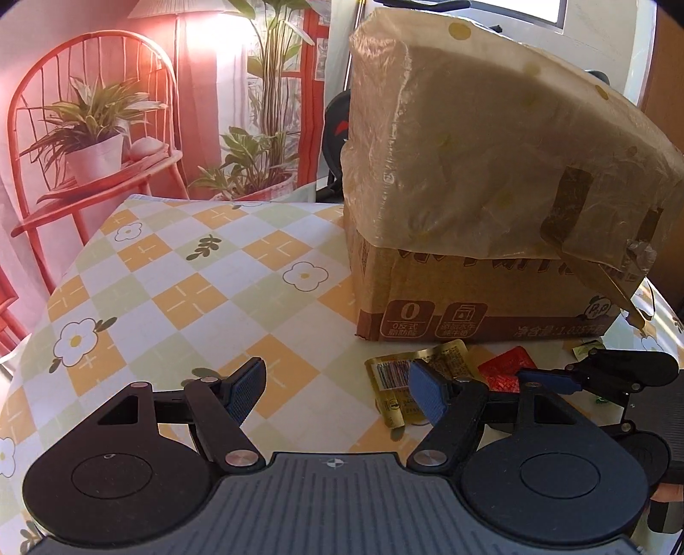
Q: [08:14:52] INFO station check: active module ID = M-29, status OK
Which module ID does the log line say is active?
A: M-29
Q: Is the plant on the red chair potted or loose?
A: Potted, in a pale pot
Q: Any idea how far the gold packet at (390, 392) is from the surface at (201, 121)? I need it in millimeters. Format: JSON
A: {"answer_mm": 758}
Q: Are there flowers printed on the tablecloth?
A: Yes, white flowers are printed among the checks.
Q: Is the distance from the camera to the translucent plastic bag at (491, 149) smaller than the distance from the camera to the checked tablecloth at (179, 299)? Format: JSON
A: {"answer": true}
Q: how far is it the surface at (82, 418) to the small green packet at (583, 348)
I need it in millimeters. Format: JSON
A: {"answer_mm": 444}
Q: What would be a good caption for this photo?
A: A black gripper reaches over a checked, flowery tablecloth with a cardboard box and small packets on it.
